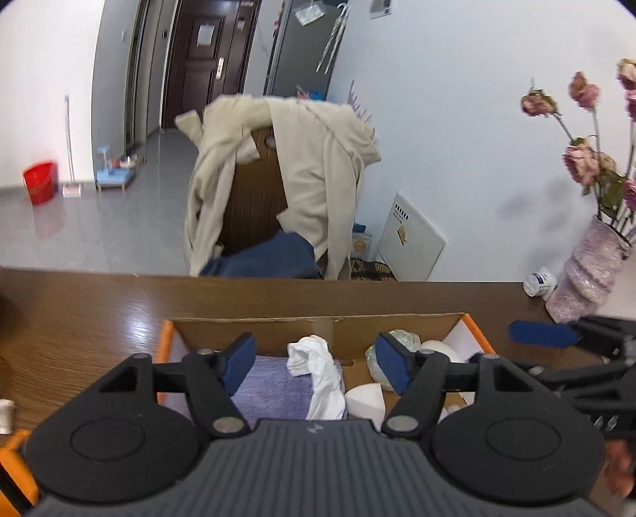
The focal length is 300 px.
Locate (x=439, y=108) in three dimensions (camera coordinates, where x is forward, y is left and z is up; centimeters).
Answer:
(100.6, -49.2, 63.3)

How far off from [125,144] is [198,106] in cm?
153.5

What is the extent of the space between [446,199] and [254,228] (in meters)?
0.69

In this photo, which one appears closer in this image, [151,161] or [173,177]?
[173,177]

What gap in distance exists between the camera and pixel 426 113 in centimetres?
109.4

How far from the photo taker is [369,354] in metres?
0.29

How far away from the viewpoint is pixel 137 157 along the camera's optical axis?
2.42m

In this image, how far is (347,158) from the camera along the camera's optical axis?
2.672ft

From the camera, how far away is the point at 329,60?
2177 mm

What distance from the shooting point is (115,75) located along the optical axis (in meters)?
1.76

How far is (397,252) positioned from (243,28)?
12.543 ft

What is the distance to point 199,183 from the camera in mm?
734

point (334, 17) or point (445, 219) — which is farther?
point (334, 17)

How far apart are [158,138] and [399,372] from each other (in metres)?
4.19

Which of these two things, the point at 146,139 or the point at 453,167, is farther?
the point at 146,139

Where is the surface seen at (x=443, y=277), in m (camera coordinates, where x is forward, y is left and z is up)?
(1.026, -0.462, -0.044)

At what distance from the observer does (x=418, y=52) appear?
3.576 ft

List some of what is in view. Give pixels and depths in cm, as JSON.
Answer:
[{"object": "purple towel", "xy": [273, 394], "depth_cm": 23.5}, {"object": "wooden table", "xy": [100, 302], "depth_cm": 29.6}]
